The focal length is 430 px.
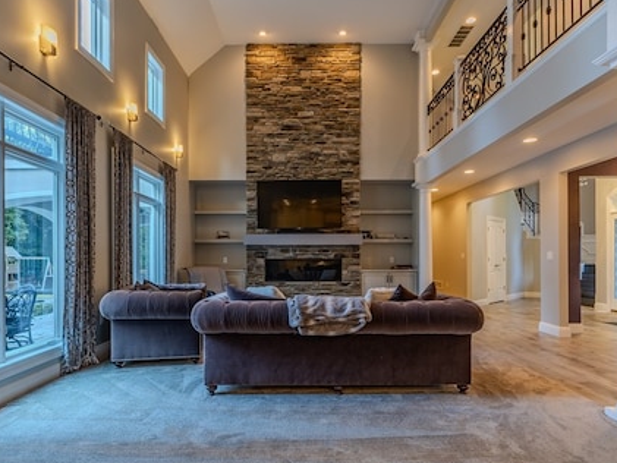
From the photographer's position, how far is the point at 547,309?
21.0 feet

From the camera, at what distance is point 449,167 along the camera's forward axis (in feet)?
22.0

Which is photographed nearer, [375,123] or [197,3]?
[197,3]

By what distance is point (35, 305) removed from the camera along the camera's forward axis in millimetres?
4077

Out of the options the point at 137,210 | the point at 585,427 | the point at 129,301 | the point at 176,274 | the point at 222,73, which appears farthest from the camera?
the point at 222,73

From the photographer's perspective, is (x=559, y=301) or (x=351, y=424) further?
(x=559, y=301)

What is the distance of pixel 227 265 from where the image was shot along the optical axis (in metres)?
8.88

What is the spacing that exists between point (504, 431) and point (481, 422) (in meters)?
0.18

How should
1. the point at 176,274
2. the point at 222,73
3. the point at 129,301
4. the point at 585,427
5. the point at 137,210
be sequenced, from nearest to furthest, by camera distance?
the point at 585,427 < the point at 129,301 < the point at 137,210 < the point at 176,274 < the point at 222,73

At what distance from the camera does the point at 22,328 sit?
3.86m

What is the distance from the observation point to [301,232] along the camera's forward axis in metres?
8.51

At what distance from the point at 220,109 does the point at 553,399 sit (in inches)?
294

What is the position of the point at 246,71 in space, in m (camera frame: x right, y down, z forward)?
(-1.23, -3.16, 8.75)

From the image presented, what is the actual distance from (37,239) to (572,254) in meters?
6.80

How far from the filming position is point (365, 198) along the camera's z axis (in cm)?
919

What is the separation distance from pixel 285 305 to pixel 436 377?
4.52ft

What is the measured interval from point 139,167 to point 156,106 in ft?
4.49

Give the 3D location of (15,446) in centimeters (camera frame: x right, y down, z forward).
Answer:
(-173, 127, 244)

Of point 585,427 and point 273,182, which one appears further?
point 273,182

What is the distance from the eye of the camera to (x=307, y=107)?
28.7 feet

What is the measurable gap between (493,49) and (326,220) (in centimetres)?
417

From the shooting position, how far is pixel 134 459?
7.56ft

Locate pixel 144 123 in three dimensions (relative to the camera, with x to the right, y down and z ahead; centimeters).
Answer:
(-235, -152, 622)
